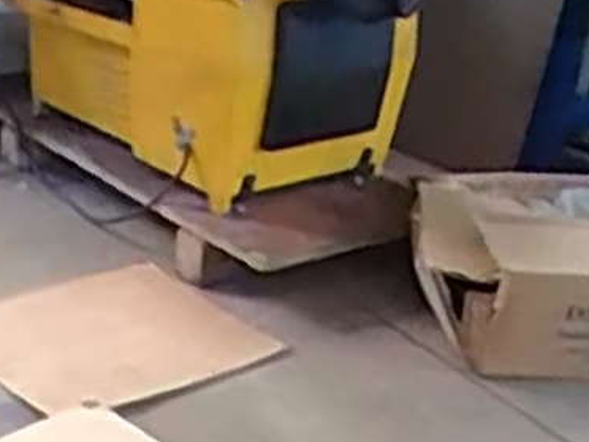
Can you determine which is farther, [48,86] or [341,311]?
[48,86]

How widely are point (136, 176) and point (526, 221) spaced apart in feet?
1.752

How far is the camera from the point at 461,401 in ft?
4.433

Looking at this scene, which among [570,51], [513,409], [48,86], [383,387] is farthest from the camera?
[570,51]

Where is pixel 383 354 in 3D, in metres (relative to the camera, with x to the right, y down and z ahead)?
(0.104, 0.157, 1.475)

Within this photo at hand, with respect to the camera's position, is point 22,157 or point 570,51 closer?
point 22,157

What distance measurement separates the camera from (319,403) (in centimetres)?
133.3

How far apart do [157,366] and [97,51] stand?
526 mm

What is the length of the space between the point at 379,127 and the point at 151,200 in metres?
0.325

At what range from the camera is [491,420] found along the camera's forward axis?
52.16 inches

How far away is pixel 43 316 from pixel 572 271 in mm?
717

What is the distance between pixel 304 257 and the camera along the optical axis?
163.7 centimetres

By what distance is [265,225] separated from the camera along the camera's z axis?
1.682m

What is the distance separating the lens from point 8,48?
193.4cm

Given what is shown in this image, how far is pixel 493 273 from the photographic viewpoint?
1.388 meters

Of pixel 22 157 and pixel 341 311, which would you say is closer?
pixel 341 311

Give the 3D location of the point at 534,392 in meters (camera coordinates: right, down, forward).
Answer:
(0.248, 0.178, 1.319)

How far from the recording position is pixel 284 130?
1.668 metres

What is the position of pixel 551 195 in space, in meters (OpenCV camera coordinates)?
(0.313, -0.031, 1.545)

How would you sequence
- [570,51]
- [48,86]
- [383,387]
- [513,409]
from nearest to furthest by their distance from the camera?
[513,409], [383,387], [48,86], [570,51]

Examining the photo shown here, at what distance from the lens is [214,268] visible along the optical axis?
1.531m

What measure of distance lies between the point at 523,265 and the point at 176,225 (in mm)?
445

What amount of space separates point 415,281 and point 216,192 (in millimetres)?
284
